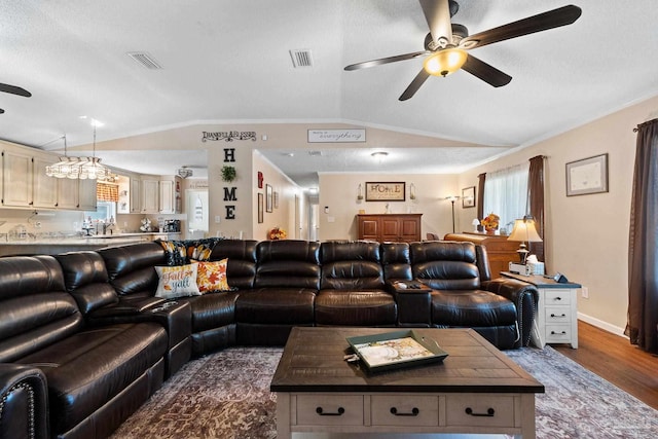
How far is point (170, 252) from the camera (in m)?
3.119
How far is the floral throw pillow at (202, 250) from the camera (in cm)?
328.7
